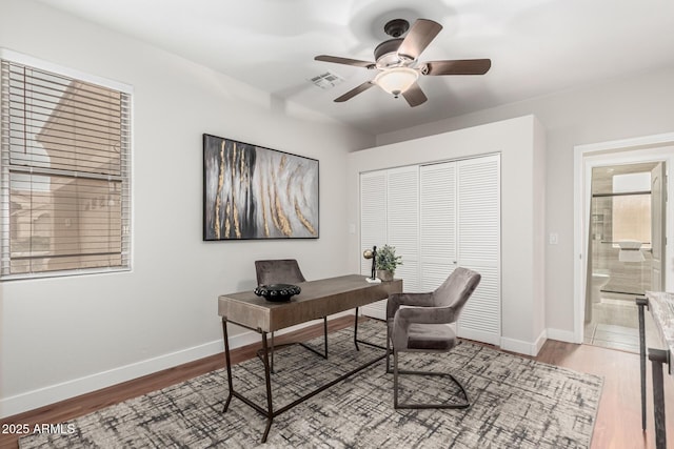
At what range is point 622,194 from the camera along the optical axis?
5.16 meters

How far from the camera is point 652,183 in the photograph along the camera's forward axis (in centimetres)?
439

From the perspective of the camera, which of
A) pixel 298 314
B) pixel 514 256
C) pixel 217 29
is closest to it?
pixel 298 314

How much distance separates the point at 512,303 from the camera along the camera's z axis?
3.33m

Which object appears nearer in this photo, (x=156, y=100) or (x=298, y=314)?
(x=298, y=314)

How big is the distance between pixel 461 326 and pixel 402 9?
3114 mm

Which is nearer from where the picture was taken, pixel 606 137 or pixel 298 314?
pixel 298 314

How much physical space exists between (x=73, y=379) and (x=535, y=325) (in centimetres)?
394

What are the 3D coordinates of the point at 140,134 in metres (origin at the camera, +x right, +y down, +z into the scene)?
(-1.61, -0.74, 2.72)

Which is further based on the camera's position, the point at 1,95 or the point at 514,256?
the point at 514,256

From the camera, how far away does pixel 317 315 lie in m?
2.26

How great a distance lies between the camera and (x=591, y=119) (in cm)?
345

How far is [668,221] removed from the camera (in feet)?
10.6

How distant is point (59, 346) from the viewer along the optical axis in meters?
2.32

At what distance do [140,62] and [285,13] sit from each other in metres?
1.32

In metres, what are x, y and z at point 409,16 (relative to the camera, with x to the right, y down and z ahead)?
(0.51, -1.47, 2.34)

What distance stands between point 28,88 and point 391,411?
326 cm

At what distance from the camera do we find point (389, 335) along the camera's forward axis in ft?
8.25

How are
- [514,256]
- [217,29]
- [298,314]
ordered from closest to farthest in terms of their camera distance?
[298,314] < [217,29] < [514,256]

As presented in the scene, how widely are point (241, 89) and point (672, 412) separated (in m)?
4.33

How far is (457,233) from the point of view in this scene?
12.2 feet

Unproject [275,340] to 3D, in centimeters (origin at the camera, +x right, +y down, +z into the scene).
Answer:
(-68, 128, 367)

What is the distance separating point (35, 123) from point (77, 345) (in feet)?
5.18
